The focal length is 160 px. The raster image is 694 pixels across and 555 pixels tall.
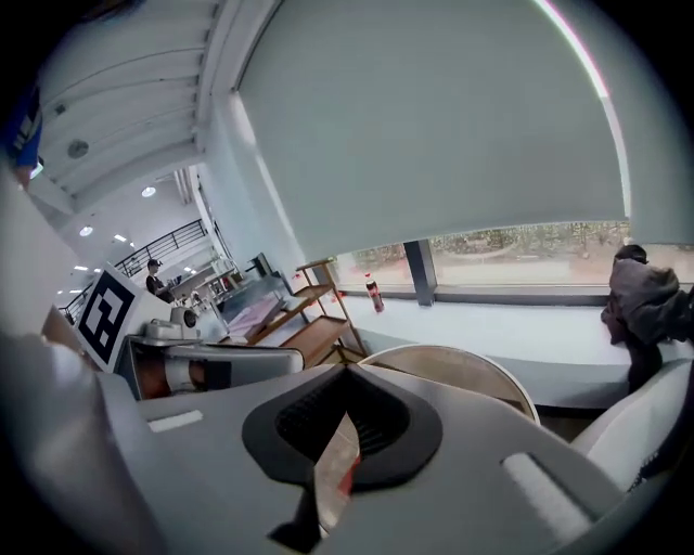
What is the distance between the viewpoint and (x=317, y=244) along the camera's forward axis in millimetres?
1124

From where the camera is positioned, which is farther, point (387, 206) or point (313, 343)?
point (313, 343)

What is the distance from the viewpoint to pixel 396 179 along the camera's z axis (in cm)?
56.5

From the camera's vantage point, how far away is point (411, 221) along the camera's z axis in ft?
2.022

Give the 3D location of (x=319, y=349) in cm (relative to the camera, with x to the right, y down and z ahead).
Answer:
(-12.6, 31.8, 73.0)

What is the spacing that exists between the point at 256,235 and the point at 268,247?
208mm

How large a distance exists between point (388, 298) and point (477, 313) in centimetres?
52.9

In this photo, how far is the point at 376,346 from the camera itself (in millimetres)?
858

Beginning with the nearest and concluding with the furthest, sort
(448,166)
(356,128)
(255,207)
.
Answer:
1. (448,166)
2. (356,128)
3. (255,207)

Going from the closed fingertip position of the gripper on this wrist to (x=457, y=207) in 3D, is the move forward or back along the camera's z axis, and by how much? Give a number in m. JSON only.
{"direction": "forward", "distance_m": 0.368}

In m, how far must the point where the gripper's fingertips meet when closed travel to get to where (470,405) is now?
0.082

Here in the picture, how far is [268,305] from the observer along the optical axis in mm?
685

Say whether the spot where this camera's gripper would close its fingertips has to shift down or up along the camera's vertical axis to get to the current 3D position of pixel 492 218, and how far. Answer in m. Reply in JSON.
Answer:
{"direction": "up", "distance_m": 0.258}

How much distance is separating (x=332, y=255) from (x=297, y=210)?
41.1cm

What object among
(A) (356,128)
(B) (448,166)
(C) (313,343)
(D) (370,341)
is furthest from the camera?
(D) (370,341)

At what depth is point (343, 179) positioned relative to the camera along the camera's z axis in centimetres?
71.9

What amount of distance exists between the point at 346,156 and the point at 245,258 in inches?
74.77

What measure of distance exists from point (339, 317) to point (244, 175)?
1308 mm

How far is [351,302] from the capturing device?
46.65 inches

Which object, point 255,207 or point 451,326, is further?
point 255,207

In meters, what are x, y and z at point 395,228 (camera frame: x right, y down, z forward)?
(0.212, -0.232, 0.680)

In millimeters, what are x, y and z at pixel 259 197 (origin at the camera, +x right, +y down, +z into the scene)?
(-682, -660, 1128)

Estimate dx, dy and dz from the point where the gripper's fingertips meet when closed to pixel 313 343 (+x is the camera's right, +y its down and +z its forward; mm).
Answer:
(-155, 256, 682)

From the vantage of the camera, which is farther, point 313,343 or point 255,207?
point 255,207

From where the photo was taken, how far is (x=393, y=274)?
105.2 cm

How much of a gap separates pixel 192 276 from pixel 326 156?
633.7cm

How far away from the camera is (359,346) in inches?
37.12
